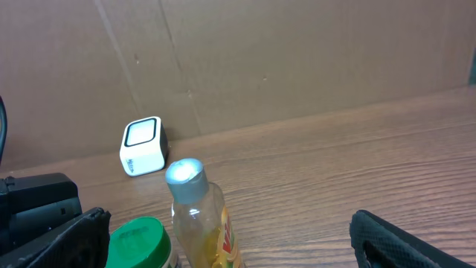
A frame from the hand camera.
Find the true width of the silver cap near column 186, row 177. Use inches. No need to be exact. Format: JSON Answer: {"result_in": 1}
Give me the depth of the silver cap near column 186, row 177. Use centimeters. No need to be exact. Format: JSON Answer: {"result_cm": 18}
